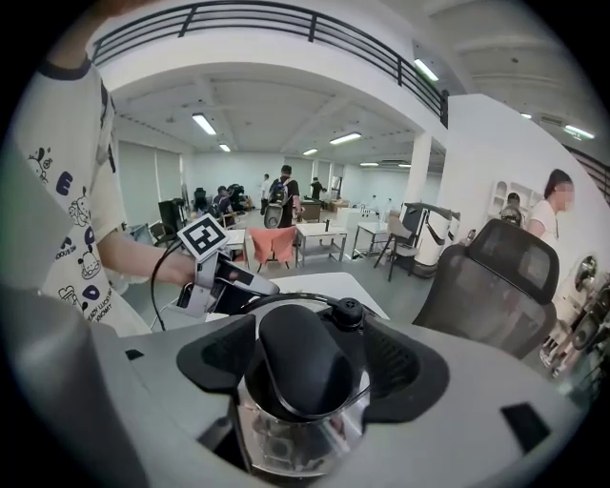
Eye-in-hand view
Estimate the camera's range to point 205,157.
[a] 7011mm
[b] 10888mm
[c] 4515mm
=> c
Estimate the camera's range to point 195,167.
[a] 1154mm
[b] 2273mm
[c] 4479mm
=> c
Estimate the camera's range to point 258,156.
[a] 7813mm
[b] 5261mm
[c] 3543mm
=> b
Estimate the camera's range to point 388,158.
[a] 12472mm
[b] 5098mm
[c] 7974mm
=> b
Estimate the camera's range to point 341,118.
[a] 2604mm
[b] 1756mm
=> a
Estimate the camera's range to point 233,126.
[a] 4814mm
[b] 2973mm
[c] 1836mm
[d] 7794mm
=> b
